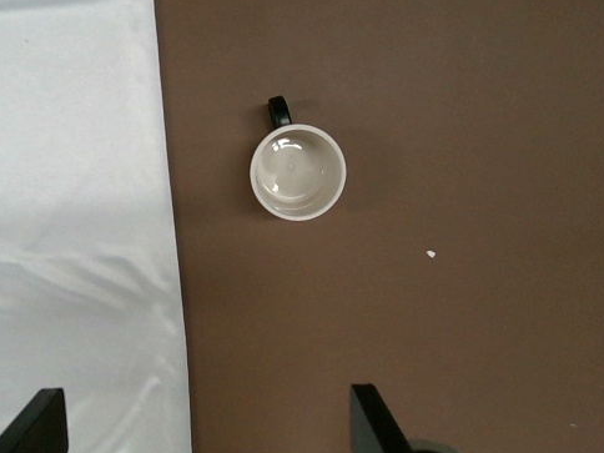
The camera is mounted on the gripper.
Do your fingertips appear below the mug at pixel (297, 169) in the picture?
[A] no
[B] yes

B

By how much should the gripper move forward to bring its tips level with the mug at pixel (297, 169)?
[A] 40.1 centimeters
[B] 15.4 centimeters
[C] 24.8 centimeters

A

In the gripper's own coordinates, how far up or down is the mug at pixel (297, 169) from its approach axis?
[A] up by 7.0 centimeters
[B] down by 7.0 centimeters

A

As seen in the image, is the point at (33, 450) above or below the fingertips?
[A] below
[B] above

A

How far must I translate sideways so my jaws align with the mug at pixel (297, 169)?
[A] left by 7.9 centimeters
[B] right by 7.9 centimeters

B

